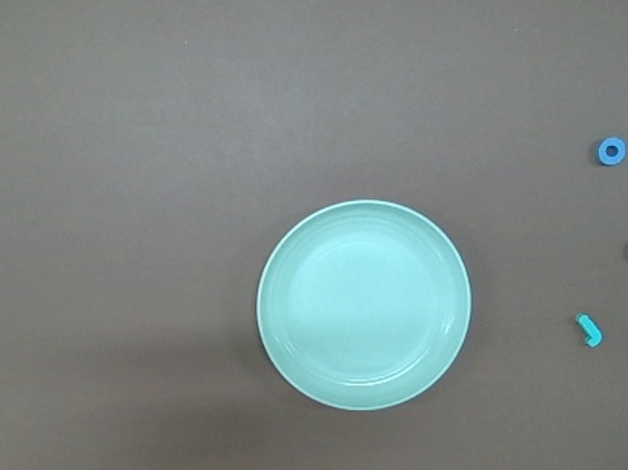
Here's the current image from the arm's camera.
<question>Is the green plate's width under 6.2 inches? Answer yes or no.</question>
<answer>No.</answer>
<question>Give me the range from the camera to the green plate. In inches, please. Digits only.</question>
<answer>22.4</answer>
